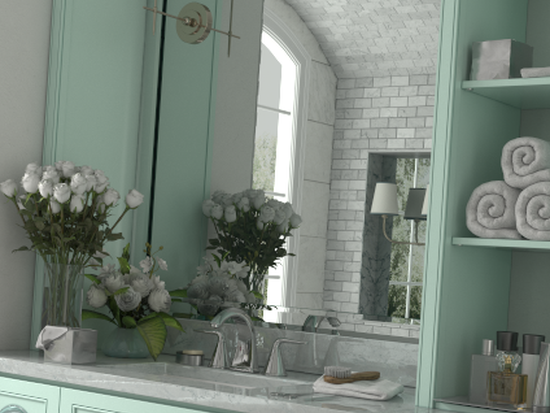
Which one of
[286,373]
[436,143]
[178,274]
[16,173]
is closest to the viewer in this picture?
[436,143]

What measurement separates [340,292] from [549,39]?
1012 mm

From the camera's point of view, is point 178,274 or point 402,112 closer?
point 402,112

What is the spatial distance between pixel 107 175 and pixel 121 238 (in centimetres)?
41

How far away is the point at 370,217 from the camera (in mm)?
3680

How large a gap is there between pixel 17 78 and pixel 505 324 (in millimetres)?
1788

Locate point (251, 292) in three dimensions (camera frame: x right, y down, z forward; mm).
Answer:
(-83, 296, 3929)

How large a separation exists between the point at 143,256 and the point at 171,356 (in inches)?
15.9

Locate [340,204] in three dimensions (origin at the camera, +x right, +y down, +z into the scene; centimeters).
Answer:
(21, -1, 375)

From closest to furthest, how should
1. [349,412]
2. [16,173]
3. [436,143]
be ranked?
[349,412] → [436,143] → [16,173]

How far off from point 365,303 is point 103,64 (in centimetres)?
129

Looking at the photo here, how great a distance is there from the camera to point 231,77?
4050 millimetres

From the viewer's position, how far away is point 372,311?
3.65 meters

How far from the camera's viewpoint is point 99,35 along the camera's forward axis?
4088mm

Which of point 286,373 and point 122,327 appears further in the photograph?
point 122,327

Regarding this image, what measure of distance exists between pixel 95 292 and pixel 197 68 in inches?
35.6

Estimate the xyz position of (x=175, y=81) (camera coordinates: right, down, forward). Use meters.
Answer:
(-0.36, -0.46, 4.20)

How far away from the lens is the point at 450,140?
3.06 m

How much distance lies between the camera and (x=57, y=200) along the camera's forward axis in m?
3.57

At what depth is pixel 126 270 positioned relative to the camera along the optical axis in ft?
12.7

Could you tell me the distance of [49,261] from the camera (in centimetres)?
391

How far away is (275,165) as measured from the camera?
12.8 ft

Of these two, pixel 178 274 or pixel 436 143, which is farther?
pixel 178 274
